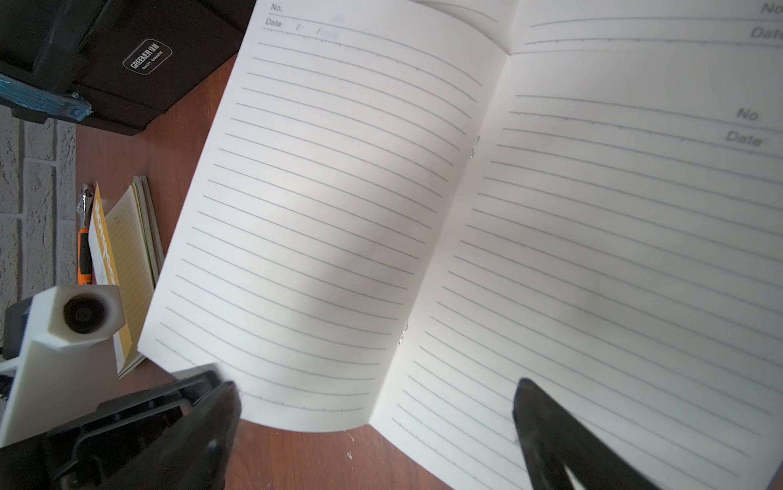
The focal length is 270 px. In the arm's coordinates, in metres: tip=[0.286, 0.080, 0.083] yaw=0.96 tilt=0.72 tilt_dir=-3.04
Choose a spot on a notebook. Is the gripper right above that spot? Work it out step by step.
Notebook: at (463, 217)
Where the gripper would land: (444, 341)
Gap right in the picture ≈ 0.013 m
Gap up in the picture ≈ 0.067 m
Picture right, in the arm's axes = (cos(yaw), sin(yaw)) = (cos(0.96), sin(0.96)) = (0.574, 0.819)
Picture up, in the arm's axes = (-sin(yaw), cos(yaw)) = (-0.819, 0.574)
Move = gap right · picture right + gap up · picture up = 0.013 · (0.574, 0.819) + 0.067 · (-0.819, 0.574) = (-0.047, 0.049) m
Goal = tip + move = (0.286, 0.080) + (-0.047, 0.049) = (0.239, 0.129) m
Distance to move = √((-0.047)² + 0.049²) = 0.068 m
Lined up (within 0.02 m)? 0.068 ≥ 0.02, so no
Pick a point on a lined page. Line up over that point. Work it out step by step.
Lined page: at (346, 125)
Where the gripper would land: (444, 341)
Gap right in the picture ≈ -0.043 m
Gap up in the picture ≈ 0.115 m
Picture right, in the arm's axes = (cos(yaw), sin(yaw)) = (cos(0.96), sin(0.96)) = (0.574, 0.819)
Picture up, in the arm's axes = (-sin(yaw), cos(yaw)) = (-0.819, 0.574)
Move = gap right · picture right + gap up · picture up = -0.043 · (0.574, 0.819) + 0.115 · (-0.819, 0.574) = (-0.119, 0.031) m
Goal = tip + move = (0.286, 0.080) + (-0.119, 0.031) = (0.167, 0.111) m
Distance to move = √((-0.119)² + 0.031²) = 0.123 m
Lined up to begin with (within 0.02 m)? 0.123 ≥ 0.02, so no
